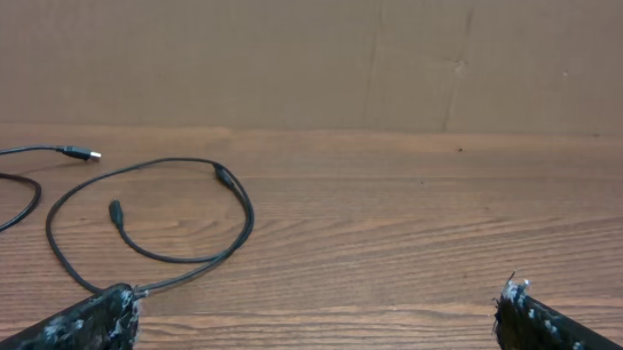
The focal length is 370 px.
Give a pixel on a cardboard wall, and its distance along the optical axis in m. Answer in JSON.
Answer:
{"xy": [300, 38], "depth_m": 0.561}

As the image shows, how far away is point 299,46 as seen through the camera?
0.566 metres

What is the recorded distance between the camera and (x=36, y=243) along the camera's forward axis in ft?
1.159

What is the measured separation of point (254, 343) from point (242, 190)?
20.4cm

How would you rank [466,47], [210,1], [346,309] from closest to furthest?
1. [346,309]
2. [210,1]
3. [466,47]

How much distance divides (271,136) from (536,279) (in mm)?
403

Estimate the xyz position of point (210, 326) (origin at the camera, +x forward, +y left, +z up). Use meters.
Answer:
(0.284, 0.077, -0.116)

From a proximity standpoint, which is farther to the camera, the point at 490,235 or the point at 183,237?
the point at 490,235

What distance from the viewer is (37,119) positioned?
0.586 meters

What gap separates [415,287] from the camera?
0.329 m

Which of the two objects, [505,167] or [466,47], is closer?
[505,167]

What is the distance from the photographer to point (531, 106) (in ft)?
2.107

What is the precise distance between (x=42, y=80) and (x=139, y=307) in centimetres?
44.5

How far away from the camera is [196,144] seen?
0.552m

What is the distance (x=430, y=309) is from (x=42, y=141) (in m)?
0.556

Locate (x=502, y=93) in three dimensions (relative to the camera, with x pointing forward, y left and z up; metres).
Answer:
(0.627, -0.328, 0.141)

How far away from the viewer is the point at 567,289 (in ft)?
1.096

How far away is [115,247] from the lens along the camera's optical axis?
0.354 metres
